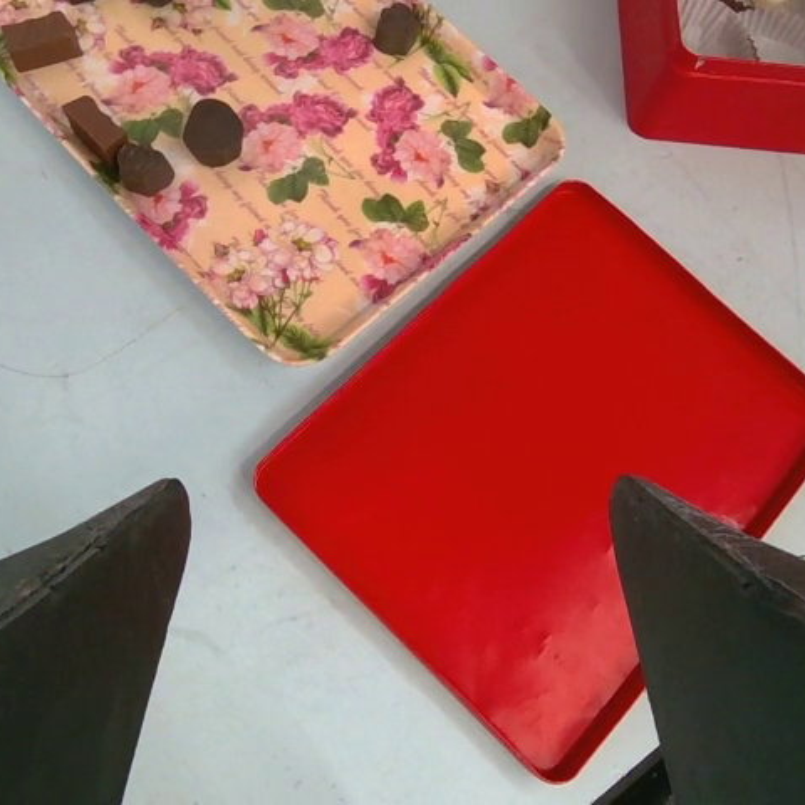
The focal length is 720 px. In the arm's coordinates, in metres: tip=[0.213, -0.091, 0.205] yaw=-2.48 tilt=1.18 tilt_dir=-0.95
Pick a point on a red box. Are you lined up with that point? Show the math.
Red box: pixel (703, 99)
Going straight down, the gripper lands at: (363, 563)
Error right in the picture ~ 0.181 m
Error up in the picture ~ 0.247 m
Picture right, in the arm's axes = (cos(yaw), sin(yaw)) = (cos(-2.48), sin(-2.48)) = (-0.789, -0.614)
Picture up, in the arm's axes = (-sin(yaw), cos(yaw)) = (0.614, -0.789)
Move = error right * picture right + error up * picture up = 0.181 * (-0.789, -0.614) + 0.247 * (0.614, -0.789) = (0.009, -0.306) m
Target = tip + move = (0.213, -0.091) + (0.009, -0.306) = (0.222, -0.397) m
Length of the move = sqrt(0.009**2 + (-0.306)**2) = 0.306 m
Lined up (within 0.02 m)? 0.306 >= 0.02, so no
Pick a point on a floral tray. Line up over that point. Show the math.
Floral tray: pixel (396, 150)
Going straight down, the gripper lands at: (363, 563)
Error right in the picture ~ 0.014 m
Error up in the picture ~ 0.226 m
Picture right, in the arm's axes = (cos(yaw), sin(yaw)) = (cos(-2.48), sin(-2.48)) = (-0.789, -0.614)
Picture up, in the arm's axes = (-sin(yaw), cos(yaw)) = (0.614, -0.789)
Move = error right * picture right + error up * picture up = 0.014 * (-0.789, -0.614) + 0.226 * (0.614, -0.789) = (0.128, -0.187) m
Target = tip + move = (0.213, -0.091) + (0.128, -0.187) = (0.341, -0.278) m
Length of the move = sqrt(0.128**2 + (-0.187)**2) = 0.227 m
Lined up before moving (within 0.02 m)? 0.227 >= 0.02, so no
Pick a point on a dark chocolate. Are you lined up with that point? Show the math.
Dark chocolate: pixel (213, 129)
Going straight down, the gripper lands at: (363, 563)
Error right in the picture ~ -0.083 m
Error up in the picture ~ 0.218 m
Picture right, in the arm's axes = (cos(yaw), sin(yaw)) = (cos(-2.48), sin(-2.48)) = (-0.789, -0.614)
Picture up, in the arm's axes = (-sin(yaw), cos(yaw)) = (0.614, -0.789)
Move = error right * picture right + error up * picture up = -0.083 * (-0.789, -0.614) + 0.218 * (0.614, -0.789) = (0.199, -0.121) m
Target = tip + move = (0.213, -0.091) + (0.199, -0.121) = (0.412, -0.212) m
Length of the move = sqrt(0.199**2 + (-0.121)**2) = 0.233 m
Lined up (within 0.02 m)? 0.233 >= 0.02, so no
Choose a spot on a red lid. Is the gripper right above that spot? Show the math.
Red lid: pixel (574, 376)
Going straight down, the gripper lands at: (363, 563)
Error right in the picture ~ 0.109 m
Error up in the picture ~ 0.096 m
Picture right, in the arm's axes = (cos(yaw), sin(yaw)) = (cos(-2.48), sin(-2.48)) = (-0.789, -0.614)
Picture up, in the arm's axes = (-sin(yaw), cos(yaw)) = (0.614, -0.789)
Move = error right * picture right + error up * picture up = 0.109 * (-0.789, -0.614) + 0.096 * (0.614, -0.789) = (-0.027, -0.143) m
Target = tip + move = (0.213, -0.091) + (-0.027, -0.143) = (0.186, -0.234) m
Length of the move = sqrt((-0.027)**2 + (-0.143)**2) = 0.146 m
Lined up (within 0.02 m)? 0.146 >= 0.02, so no
